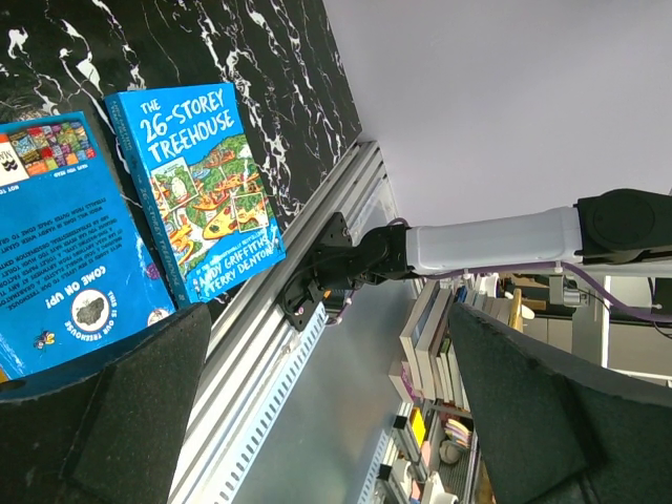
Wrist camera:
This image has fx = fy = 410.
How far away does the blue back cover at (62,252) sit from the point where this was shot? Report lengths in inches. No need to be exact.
11 inches.
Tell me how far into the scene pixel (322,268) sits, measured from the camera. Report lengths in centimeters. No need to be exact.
57 centimeters.
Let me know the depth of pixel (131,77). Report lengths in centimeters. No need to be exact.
35 centimeters.
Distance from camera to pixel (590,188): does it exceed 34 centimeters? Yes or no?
Yes.
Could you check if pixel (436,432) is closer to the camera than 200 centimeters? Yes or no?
No.
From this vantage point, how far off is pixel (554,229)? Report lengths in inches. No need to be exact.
17 inches.
